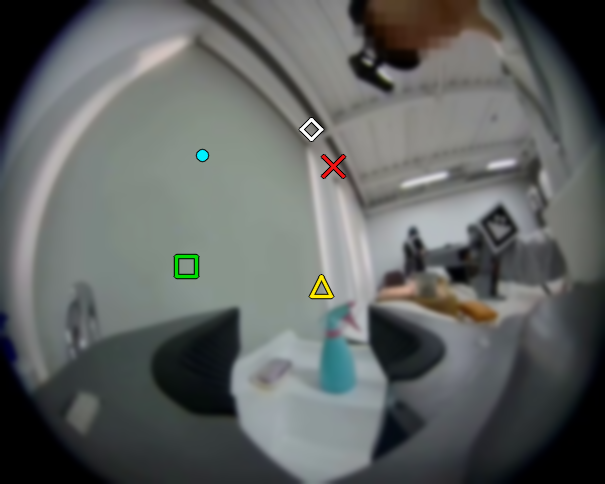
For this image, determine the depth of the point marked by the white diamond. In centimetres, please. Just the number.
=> 131.4
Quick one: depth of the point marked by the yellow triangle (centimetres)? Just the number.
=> 109.7
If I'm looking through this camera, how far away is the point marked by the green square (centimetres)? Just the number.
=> 35.3
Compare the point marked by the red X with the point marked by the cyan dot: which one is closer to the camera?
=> point marked by the cyan dot
